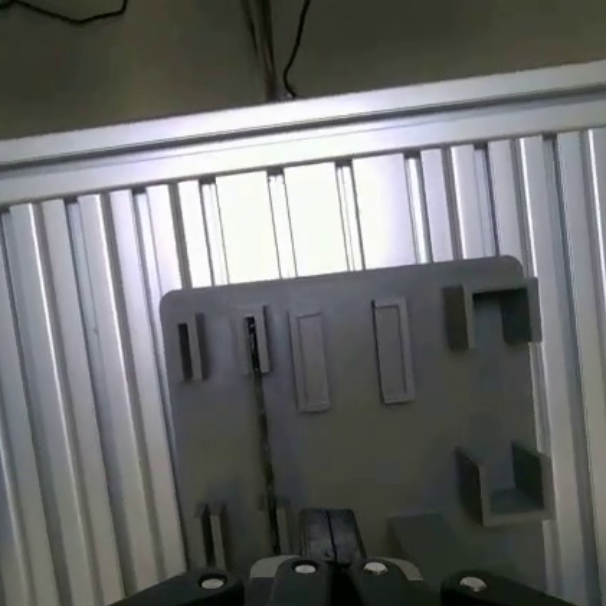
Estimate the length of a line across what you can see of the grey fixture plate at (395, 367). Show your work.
True size ≈ 20.8 cm
Edges: (174, 450), (533, 420)
Size in pixels = √((533 − 174)² + (450 − 420)²) = 360 px
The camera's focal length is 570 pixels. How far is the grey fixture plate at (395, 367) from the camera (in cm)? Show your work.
Depth = focal length × true size / size in pixels = 570 × 20.8 / 360 = 32.9 cm
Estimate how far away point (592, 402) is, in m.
0.332
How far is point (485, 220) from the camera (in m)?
0.328
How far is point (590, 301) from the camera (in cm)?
32.9
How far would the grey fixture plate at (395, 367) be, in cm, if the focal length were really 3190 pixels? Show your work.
Depth = focal length × true size / size in pixels = 3190 × 20.8 / 360 = 184.3 cm
